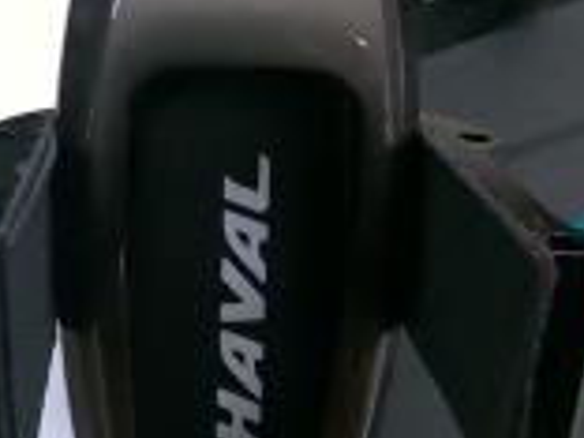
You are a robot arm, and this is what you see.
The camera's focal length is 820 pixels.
nearer item, the point at (117, 132) vs the point at (413, 436): the point at (117, 132)
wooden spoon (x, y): no wooden spoon in view
depth reading for the point at (323, 432): 9.2 cm
